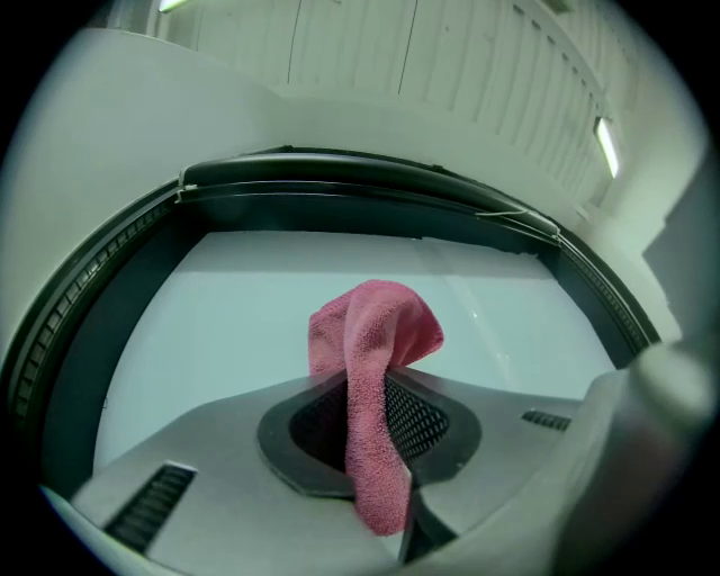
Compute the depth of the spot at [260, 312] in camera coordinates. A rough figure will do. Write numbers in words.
Fifteen centimetres.
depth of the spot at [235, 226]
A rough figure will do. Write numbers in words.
Twenty-three centimetres.
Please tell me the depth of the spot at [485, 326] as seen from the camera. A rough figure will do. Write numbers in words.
Seventeen centimetres.
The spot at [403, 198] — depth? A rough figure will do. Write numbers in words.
Twenty-three centimetres.
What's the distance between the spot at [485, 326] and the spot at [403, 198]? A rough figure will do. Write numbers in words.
Twenty centimetres.
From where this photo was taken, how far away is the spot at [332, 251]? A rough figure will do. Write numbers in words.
Twenty-three centimetres.
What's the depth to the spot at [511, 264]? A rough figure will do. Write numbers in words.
Thirty centimetres.
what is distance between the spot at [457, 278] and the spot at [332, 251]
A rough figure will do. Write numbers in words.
Nineteen centimetres.
